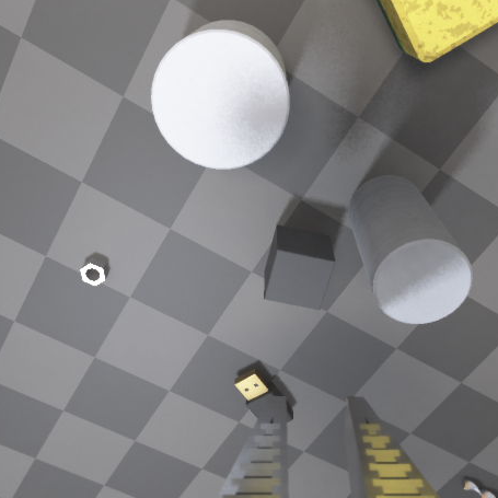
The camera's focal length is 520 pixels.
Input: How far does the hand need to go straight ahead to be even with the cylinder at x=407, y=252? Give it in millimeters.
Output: 33 mm.
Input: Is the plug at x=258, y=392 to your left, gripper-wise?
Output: Yes.
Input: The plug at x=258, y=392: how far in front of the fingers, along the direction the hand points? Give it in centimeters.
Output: 8.5 cm.
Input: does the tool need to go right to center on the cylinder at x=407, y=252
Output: Yes.
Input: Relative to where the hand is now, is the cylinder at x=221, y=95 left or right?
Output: Left.
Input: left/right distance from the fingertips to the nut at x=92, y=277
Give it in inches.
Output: Left: 3.6 in.
